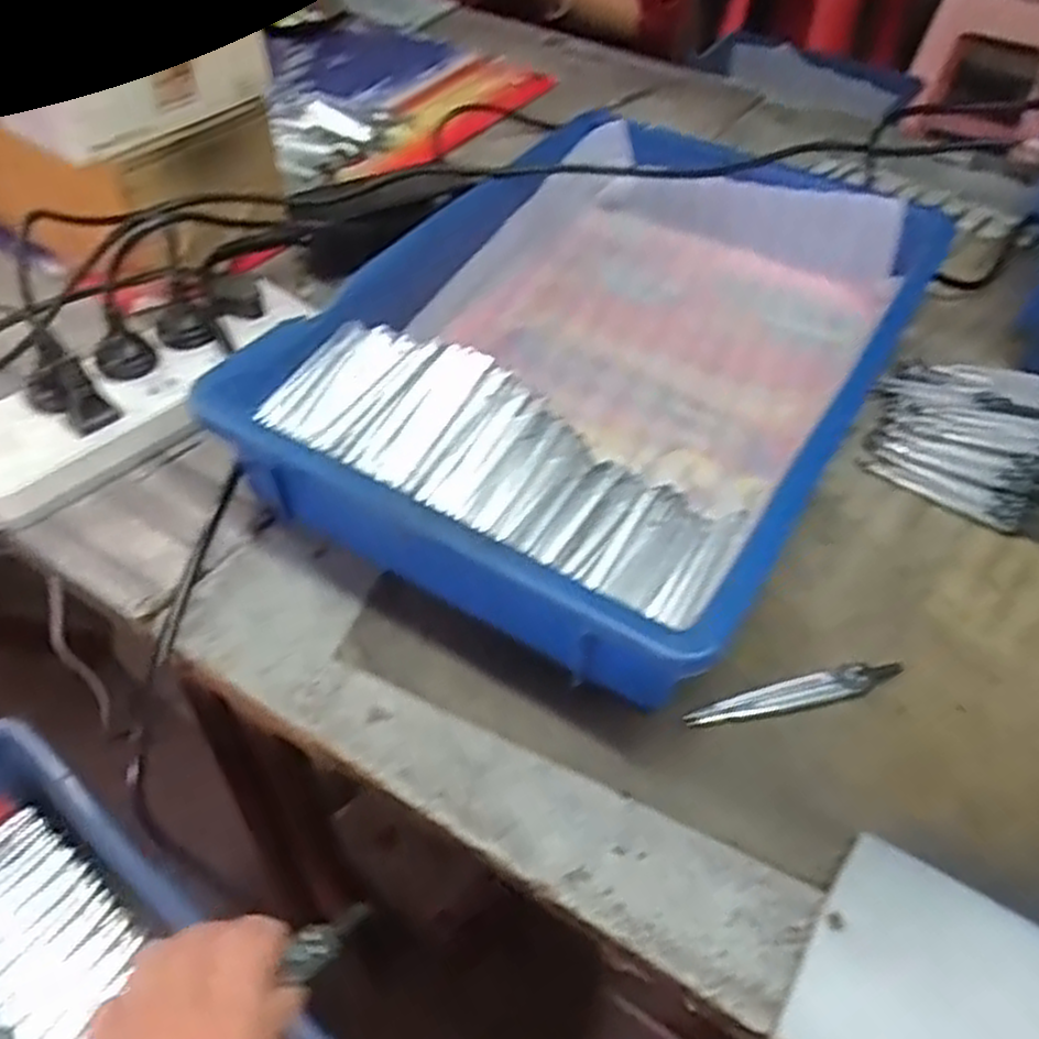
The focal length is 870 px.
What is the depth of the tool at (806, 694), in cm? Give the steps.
Edge pixels: (682, 721), (902, 669)
True size across the view ≈ 10.9 cm
Apparent size = √((902 - 682)² + (721 - 669)²) = 226 px
Distance = focal length · true size / apparent size = 870 · 10.9 / 226 = 42.0 cm
